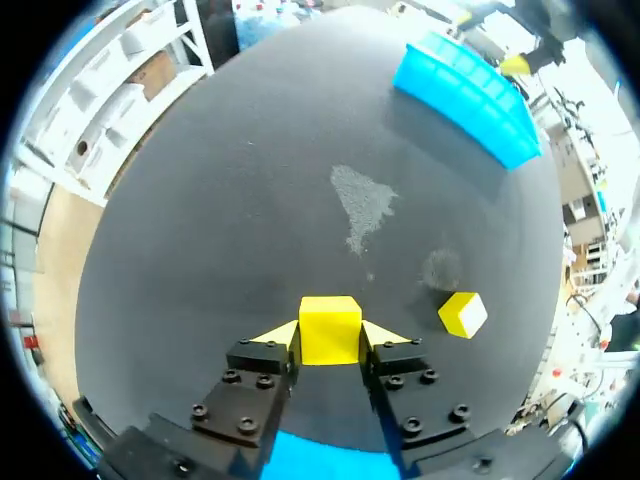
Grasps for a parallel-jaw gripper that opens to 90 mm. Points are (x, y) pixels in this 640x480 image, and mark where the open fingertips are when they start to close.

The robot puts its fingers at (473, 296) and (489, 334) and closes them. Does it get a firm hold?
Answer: No

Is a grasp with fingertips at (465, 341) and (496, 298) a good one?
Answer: No

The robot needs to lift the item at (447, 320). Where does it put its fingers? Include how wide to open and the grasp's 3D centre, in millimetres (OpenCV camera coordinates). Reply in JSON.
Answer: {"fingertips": [[442, 345], [465, 280]], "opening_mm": 65, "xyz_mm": [116, 63, 162]}

